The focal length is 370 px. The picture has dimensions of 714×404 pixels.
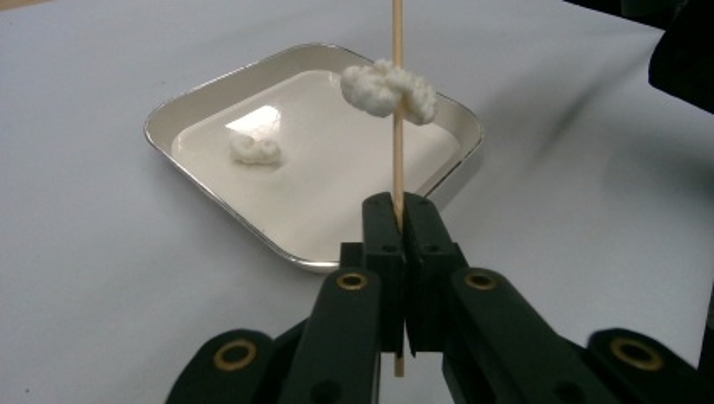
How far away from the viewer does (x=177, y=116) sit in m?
0.212

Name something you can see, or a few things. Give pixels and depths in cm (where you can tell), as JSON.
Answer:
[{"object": "wooden skewer", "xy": [398, 127]}, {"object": "tray", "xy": [211, 90], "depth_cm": 22.2}]

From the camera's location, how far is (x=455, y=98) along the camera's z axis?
0.888 ft

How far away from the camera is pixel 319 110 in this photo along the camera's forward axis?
24.1cm

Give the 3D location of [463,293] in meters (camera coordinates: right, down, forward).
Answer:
(0.019, 0.017, 0.066)

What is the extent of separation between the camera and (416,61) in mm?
304

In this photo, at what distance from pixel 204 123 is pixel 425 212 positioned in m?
0.177

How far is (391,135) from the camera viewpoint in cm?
23.0

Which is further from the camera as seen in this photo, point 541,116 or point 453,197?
point 541,116

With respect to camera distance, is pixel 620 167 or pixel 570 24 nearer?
pixel 620 167

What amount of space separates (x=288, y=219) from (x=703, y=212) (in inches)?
9.25

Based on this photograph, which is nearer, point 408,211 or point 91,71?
point 408,211

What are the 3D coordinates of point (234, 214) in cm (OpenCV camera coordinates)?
(-5.4, 0.5, 16.0)

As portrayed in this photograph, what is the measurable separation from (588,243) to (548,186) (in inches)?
1.62

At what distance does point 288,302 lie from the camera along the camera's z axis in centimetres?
15.4

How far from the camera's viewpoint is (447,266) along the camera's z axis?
77mm

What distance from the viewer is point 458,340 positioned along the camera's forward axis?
6.9 cm

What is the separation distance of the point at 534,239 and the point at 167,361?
0.175 meters
